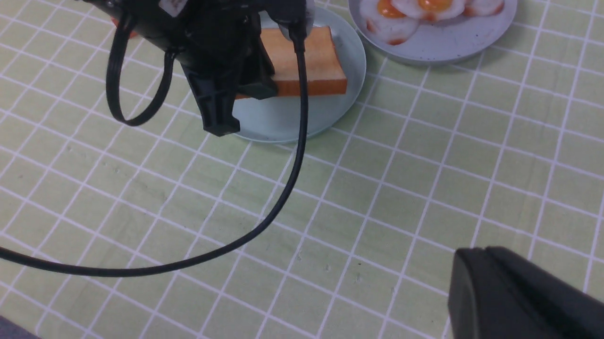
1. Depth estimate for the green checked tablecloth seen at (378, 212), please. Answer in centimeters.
43.4
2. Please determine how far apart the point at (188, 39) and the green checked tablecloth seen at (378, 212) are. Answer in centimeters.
24.6
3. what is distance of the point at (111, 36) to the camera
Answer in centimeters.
56.7
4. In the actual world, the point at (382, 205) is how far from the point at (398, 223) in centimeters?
2.4
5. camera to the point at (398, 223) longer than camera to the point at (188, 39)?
yes
